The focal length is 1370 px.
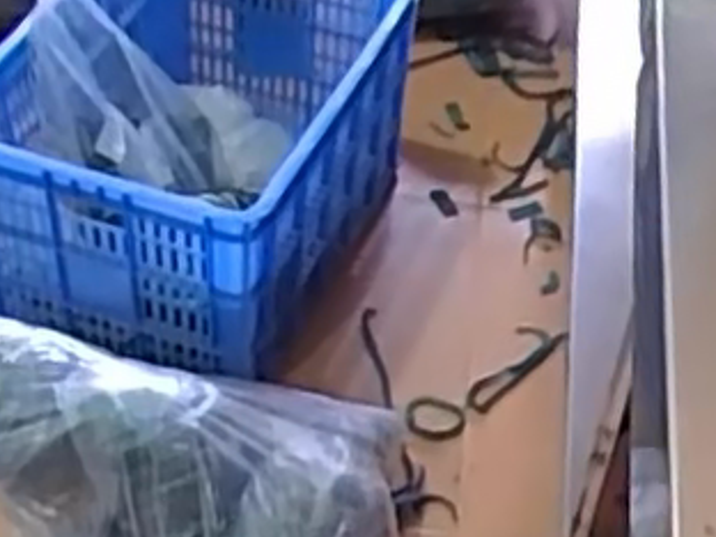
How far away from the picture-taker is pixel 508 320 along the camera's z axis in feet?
5.32

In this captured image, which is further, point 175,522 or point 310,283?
point 310,283

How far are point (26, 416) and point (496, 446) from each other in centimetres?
54.4

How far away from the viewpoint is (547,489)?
1.44m

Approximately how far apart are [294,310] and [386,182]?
1.009 feet

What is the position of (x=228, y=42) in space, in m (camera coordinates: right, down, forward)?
(-0.170, -0.293, 1.811)

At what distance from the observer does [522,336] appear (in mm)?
1595

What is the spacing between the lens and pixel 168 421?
1.14 m

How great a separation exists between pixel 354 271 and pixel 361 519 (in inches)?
20.53

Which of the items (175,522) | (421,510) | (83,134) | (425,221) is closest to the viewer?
(175,522)

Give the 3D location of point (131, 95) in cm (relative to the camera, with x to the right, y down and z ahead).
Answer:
(-25.7, -19.5, 156.8)

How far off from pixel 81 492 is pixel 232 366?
0.944ft

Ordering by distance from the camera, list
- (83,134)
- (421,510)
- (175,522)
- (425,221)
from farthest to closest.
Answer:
(425,221)
(83,134)
(421,510)
(175,522)

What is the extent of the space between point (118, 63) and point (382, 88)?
300mm

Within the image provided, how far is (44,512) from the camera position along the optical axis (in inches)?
46.60

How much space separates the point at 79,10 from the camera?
149.5 centimetres

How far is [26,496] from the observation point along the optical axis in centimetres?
118.1

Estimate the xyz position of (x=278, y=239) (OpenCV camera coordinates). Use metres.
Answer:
(-0.079, -0.027, 1.364)

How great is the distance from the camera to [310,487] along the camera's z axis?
115.4 centimetres

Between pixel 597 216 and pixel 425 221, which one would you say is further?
pixel 425 221

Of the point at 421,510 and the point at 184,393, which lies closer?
the point at 184,393

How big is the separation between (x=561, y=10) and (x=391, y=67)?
1.663ft

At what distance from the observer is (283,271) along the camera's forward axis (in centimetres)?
139.9
